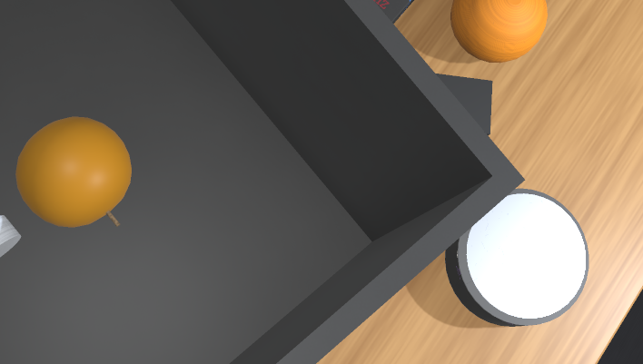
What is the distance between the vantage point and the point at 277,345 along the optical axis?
39.1 centimetres

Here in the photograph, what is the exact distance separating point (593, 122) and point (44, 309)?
37.8 centimetres

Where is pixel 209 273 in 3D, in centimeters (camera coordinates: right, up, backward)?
(-6.9, -5.6, -54.1)

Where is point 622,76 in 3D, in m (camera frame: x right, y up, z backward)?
(0.209, 0.073, -0.616)

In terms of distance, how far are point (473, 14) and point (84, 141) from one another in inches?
9.85

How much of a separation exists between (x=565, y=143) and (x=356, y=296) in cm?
31.4

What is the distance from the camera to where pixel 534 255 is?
0.544 m

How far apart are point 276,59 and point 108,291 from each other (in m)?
0.176

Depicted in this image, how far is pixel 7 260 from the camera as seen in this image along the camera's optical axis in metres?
0.522

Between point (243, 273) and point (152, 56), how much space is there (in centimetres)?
14.9

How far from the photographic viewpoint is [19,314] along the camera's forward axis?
0.518 metres

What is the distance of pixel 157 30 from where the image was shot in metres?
0.564

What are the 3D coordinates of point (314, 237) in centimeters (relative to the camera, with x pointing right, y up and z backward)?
(-0.4, -3.5, -55.6)

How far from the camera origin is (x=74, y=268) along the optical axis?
20.79 inches

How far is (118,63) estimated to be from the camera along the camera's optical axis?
55.6cm

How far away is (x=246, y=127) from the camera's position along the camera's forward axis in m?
0.562

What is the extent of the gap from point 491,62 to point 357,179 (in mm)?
143

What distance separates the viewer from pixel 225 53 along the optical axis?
0.546 metres
